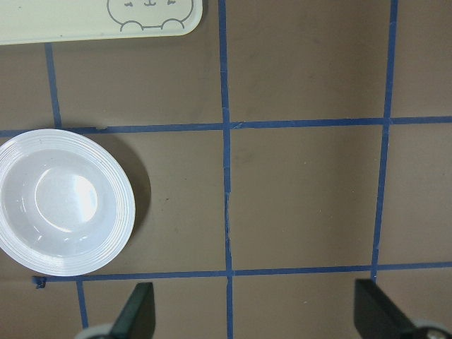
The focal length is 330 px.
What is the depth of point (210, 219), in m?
0.516
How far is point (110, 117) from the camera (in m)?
0.479
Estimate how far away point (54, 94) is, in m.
0.471
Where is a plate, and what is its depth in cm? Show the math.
Position in the image: (68, 203)
Edge pixels: (67, 131), (67, 275)
Apparent size = 275 − 131 = 144 px
True size ≈ 21.8 cm
Depth = focal length × true size ÷ apparent size = 330 × 21.8 ÷ 144 = 50.0 cm
